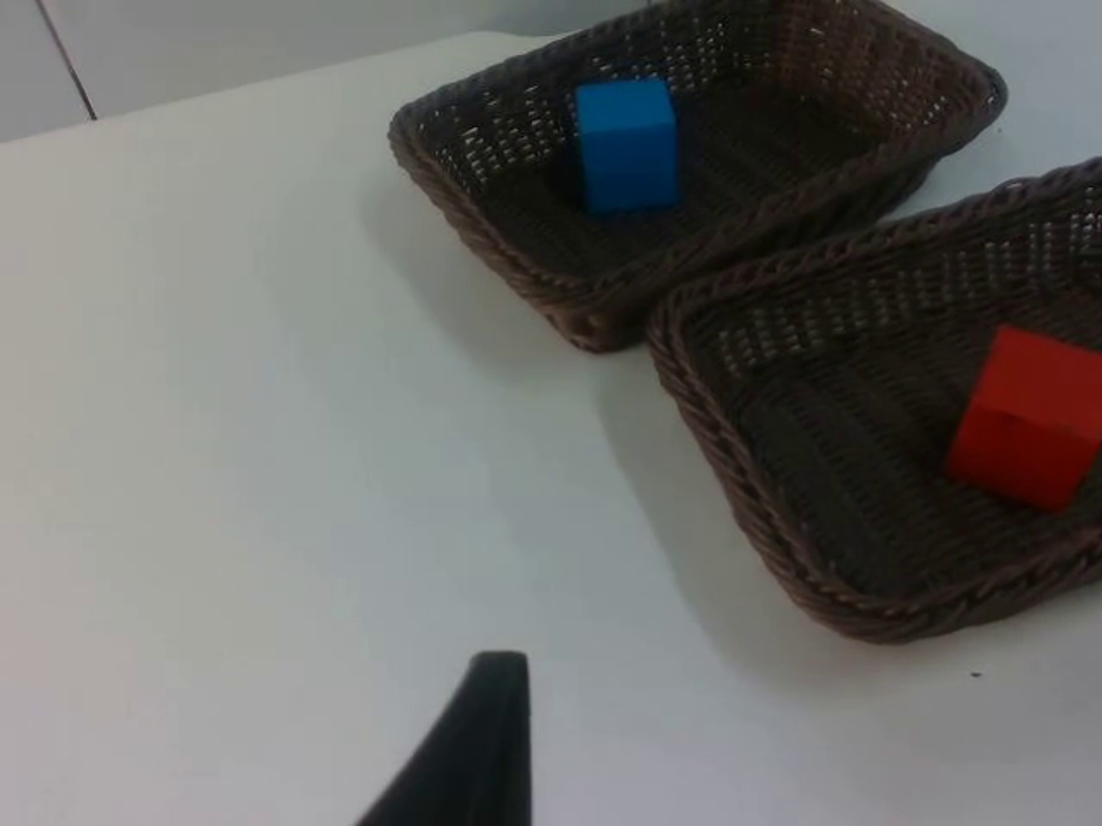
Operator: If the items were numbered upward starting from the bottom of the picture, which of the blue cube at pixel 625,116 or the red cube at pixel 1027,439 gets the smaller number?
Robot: the red cube
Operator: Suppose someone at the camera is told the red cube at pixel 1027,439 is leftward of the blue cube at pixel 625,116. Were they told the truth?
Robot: no
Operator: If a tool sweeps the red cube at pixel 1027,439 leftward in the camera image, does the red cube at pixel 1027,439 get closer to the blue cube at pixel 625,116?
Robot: yes
